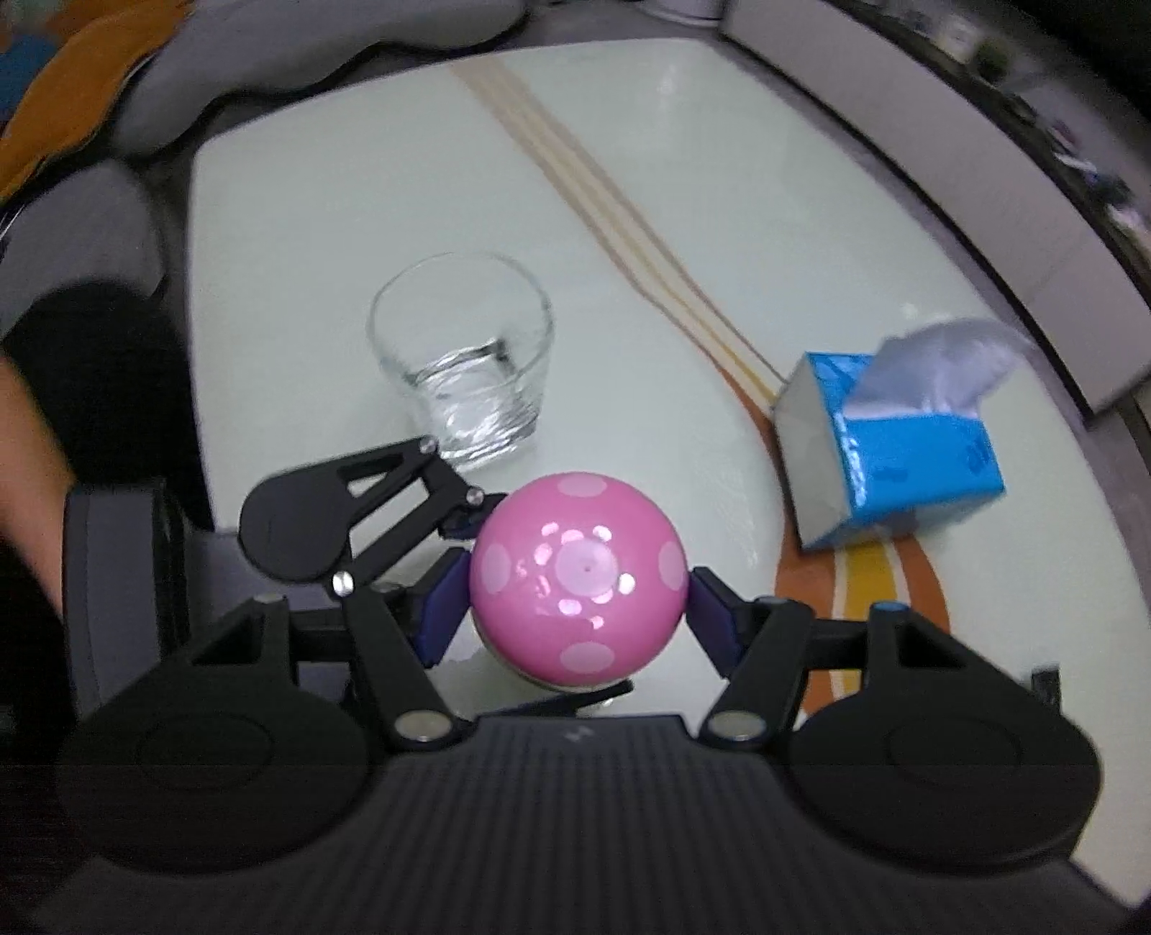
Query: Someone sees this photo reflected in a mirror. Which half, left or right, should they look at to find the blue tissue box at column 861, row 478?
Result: left
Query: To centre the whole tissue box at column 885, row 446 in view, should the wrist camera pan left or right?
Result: right
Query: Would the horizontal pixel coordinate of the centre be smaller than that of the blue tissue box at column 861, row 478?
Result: yes
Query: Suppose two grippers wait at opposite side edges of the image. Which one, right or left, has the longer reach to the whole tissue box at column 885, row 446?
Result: left
